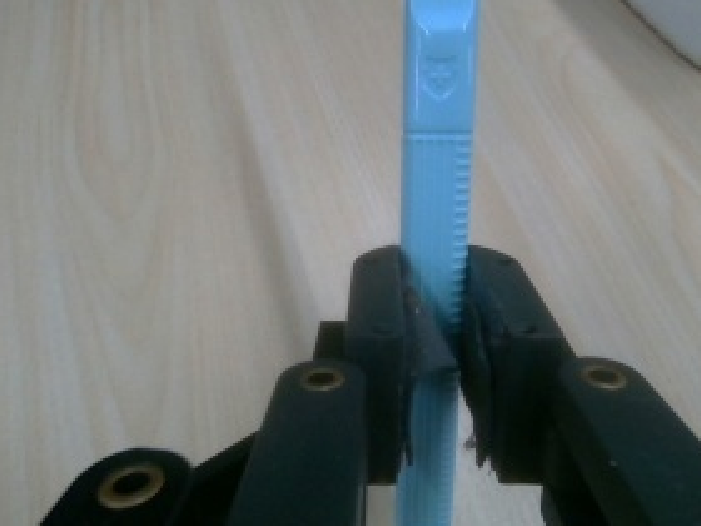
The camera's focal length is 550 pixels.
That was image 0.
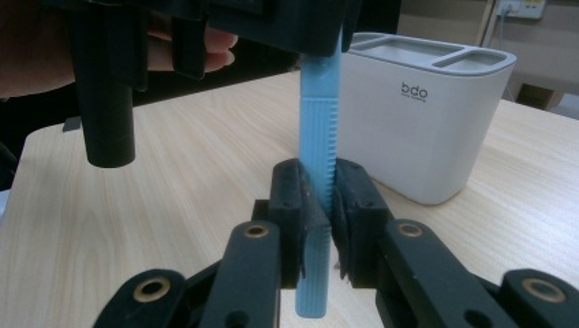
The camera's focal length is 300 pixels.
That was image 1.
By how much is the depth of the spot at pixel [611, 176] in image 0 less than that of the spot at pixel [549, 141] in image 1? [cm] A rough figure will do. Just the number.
13
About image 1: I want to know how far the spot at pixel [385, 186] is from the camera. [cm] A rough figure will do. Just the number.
27
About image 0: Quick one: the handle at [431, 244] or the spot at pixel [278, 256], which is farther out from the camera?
spot at pixel [278, 256]
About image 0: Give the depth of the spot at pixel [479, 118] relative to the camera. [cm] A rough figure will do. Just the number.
21
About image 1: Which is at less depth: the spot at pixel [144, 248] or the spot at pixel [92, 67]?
spot at pixel [92, 67]
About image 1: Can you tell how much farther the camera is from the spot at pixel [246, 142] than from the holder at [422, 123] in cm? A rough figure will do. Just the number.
13
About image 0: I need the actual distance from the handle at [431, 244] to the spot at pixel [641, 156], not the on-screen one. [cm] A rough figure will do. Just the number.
16
